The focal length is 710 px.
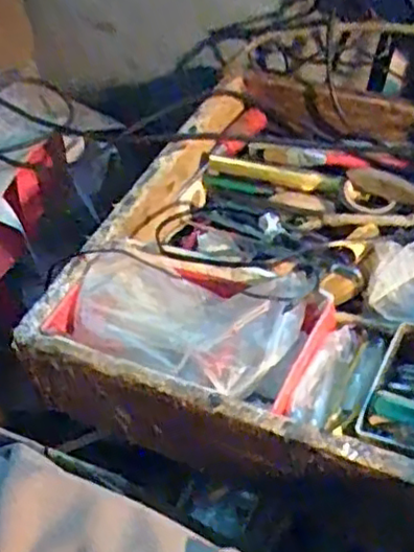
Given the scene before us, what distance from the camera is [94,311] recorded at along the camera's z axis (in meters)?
0.581

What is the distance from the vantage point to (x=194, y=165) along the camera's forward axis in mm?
712

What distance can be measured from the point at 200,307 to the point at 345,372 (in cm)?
13.1

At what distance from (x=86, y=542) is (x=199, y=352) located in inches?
10.73

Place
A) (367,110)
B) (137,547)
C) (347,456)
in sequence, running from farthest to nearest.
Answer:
1. (367,110)
2. (347,456)
3. (137,547)

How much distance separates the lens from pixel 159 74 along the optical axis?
2.941 feet

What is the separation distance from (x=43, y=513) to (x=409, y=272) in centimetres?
37.8

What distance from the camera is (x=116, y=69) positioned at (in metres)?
0.897

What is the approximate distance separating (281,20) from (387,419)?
44.7 centimetres

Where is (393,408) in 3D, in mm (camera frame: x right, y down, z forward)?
(126, 89, 464)

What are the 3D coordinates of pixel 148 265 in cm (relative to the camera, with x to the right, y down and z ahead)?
(-4.8, -0.8, 60.0)

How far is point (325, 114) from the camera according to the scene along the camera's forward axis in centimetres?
74.0

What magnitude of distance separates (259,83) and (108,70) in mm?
237

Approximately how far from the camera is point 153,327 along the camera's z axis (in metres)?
0.566

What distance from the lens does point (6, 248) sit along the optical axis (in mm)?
780

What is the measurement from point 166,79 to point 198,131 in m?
0.169

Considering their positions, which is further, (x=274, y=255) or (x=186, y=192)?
(x=186, y=192)

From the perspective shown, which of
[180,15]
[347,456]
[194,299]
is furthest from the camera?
[180,15]

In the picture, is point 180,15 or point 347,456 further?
point 180,15

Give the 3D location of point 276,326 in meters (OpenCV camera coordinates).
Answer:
(0.053, 0.039, 0.532)

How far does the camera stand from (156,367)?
546mm

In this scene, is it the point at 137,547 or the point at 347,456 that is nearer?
the point at 137,547

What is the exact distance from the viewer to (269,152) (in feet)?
2.425
